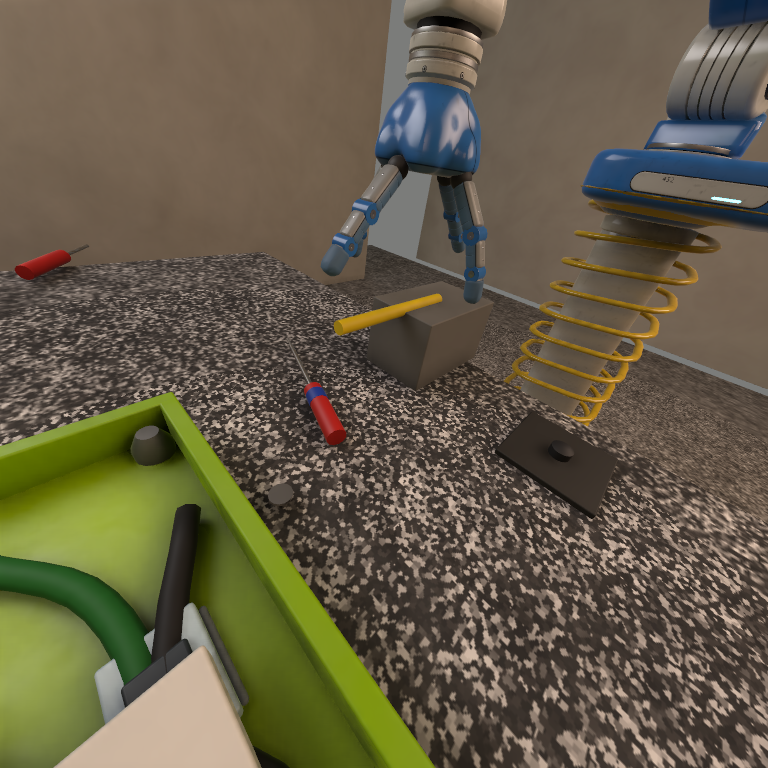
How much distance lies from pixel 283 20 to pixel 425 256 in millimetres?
2514

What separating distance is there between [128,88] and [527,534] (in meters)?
2.265

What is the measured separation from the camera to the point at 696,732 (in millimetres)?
181

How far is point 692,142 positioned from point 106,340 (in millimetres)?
937

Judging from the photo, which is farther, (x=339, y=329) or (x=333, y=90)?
(x=333, y=90)

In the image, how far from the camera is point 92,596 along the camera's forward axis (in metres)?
0.166

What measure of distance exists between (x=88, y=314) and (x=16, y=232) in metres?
1.612

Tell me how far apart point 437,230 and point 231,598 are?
4062mm

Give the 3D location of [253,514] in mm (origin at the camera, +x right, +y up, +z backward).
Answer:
(-84, -84, -196)

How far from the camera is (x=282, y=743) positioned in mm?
145

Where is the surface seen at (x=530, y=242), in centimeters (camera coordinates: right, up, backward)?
(145.5, 140.5, -301.1)

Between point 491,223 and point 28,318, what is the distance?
3.598 m

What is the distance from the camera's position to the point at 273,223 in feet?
7.027

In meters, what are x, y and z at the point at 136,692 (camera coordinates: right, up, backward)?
(-0.114, -0.142, -0.140)

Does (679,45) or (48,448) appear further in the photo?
(679,45)

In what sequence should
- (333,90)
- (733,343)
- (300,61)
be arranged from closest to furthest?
(300,61), (333,90), (733,343)

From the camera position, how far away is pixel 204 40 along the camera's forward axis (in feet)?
4.853

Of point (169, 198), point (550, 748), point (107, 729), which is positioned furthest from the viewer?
point (169, 198)

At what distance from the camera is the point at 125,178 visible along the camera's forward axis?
1.520 m

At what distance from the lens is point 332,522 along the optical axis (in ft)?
0.832

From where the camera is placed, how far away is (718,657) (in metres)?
0.214

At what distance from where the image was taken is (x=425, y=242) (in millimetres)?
3824

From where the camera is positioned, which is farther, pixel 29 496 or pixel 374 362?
pixel 374 362
